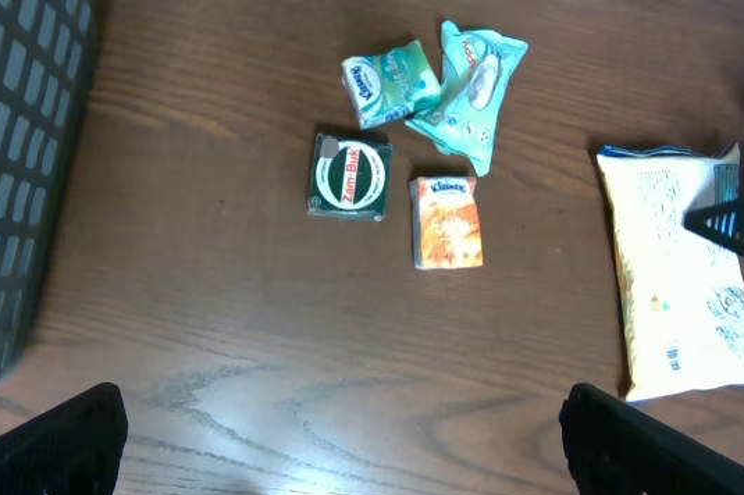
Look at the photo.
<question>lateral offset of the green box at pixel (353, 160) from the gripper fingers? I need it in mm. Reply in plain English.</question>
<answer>The TCP must translate sideways to align with the green box at pixel (353, 160), by 11 millimetres to the right.</answer>
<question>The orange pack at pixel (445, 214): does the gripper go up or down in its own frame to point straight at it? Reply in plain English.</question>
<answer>In the end effector's frame, the vertical direction toward the orange pack at pixel (445, 214) is down.</answer>
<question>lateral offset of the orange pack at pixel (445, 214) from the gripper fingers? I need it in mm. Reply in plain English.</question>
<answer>The TCP must translate sideways to align with the orange pack at pixel (445, 214), by 83 millimetres to the right.</answer>
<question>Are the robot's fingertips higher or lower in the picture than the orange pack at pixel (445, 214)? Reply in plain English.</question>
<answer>In the picture, the robot's fingertips appear lower than the orange pack at pixel (445, 214).</answer>
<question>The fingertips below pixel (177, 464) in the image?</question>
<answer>No.</answer>
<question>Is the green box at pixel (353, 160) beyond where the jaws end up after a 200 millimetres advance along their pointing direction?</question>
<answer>yes</answer>
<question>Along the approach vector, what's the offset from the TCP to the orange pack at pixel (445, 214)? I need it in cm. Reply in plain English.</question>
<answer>Ignoring sideways offset, the orange pack at pixel (445, 214) is ahead of the fingertips along the tool axis by 26.2 centimetres.</answer>
